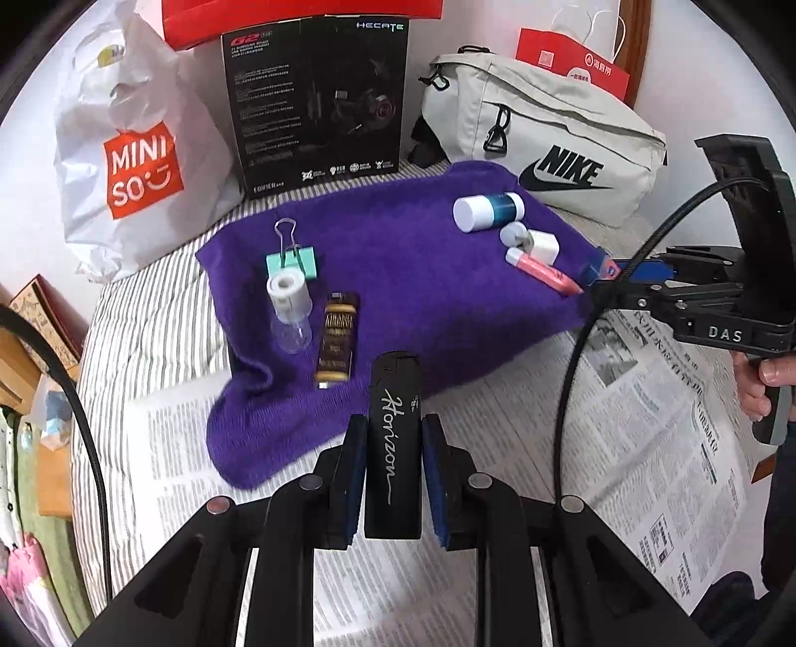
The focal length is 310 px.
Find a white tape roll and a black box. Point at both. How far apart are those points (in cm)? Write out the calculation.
White tape roll: at (288, 293), depth ≈ 20.0 cm
Black box: at (316, 88), depth ≈ 24.4 cm
Gap in the image plane ≈ 25.2 cm
Depth gap = 24.4 − 20.0 = 4.4 cm
Straight-line distance = √(gap in the image plane² + depth gap²) = √(25.2² + 4.4²) = 25.6 cm
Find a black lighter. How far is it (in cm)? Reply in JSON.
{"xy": [393, 414], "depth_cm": 11.8}
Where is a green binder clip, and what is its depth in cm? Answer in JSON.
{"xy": [299, 257], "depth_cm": 23.8}
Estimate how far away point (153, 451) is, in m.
0.16
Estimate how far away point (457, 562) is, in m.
0.14
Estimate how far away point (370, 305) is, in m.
0.23
